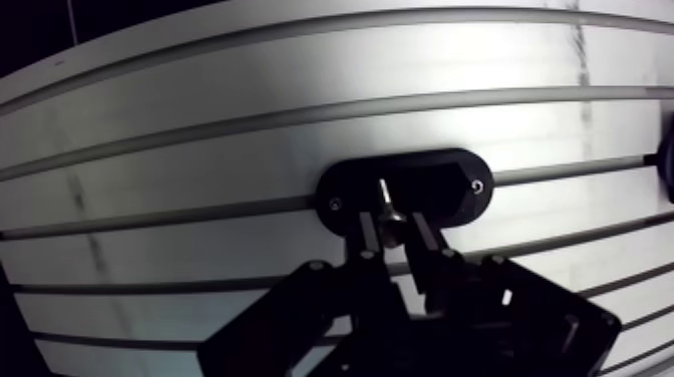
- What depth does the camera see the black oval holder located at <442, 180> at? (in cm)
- 20.5 centimeters
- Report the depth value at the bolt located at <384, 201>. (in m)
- 0.189 meters
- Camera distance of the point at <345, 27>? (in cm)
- 20.2 centimeters
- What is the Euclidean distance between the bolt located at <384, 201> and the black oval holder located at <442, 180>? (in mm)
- 40 millimeters
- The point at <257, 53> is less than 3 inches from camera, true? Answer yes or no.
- No
